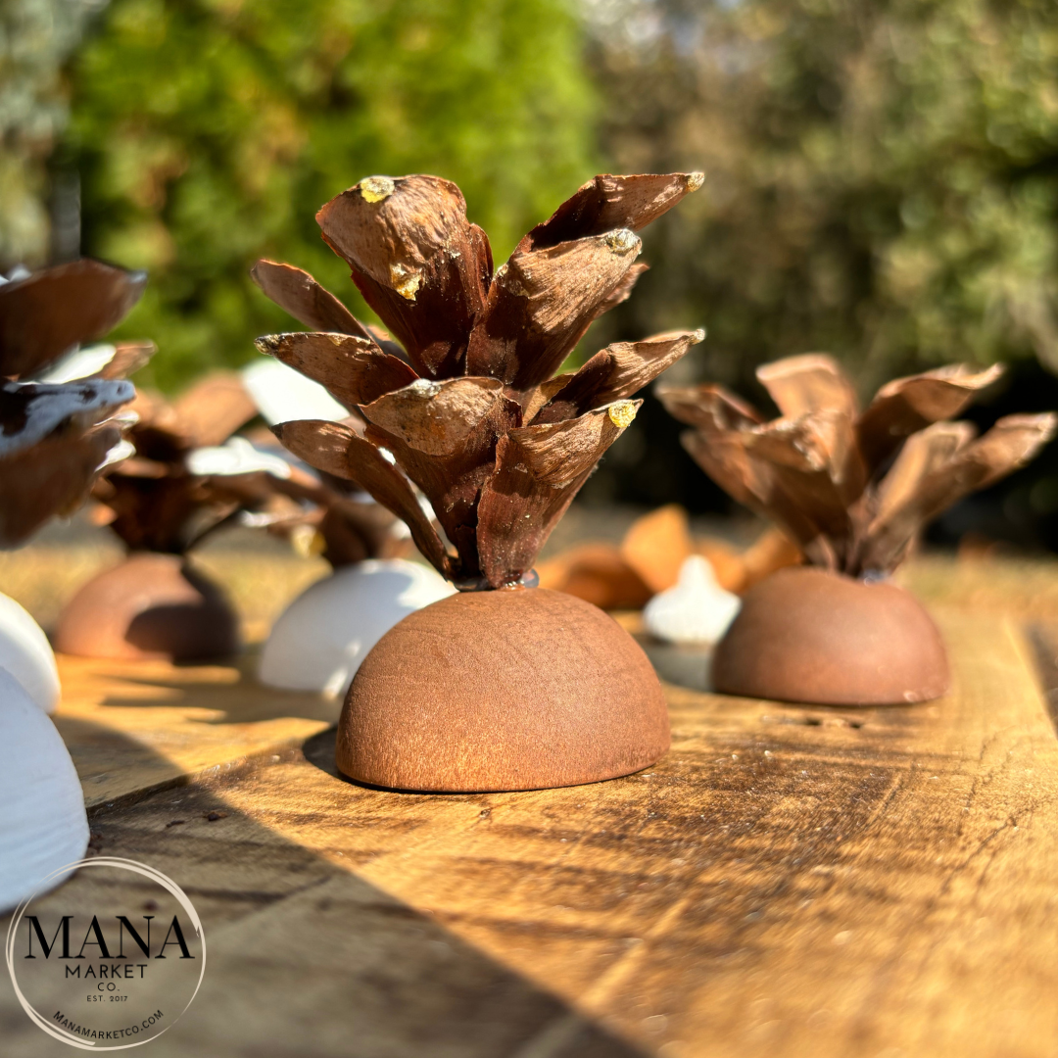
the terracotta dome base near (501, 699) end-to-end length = 3.7 cm
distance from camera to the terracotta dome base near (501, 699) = 18.5 cm
